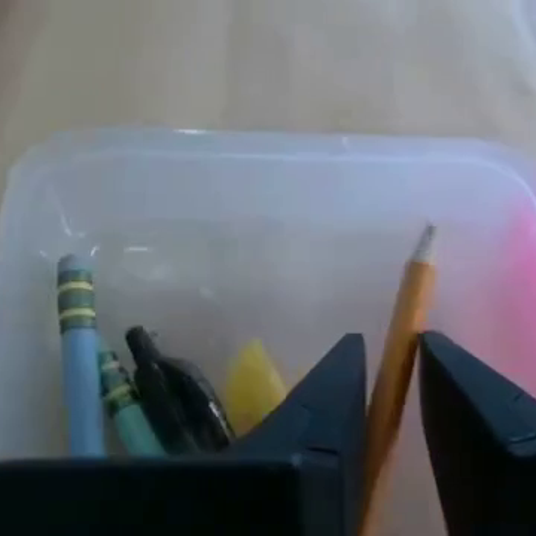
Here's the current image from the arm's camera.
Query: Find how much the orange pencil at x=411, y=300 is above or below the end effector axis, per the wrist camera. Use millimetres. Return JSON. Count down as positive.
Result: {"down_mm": -12}
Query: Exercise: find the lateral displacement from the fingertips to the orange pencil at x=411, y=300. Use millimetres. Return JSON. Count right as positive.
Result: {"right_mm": 5}
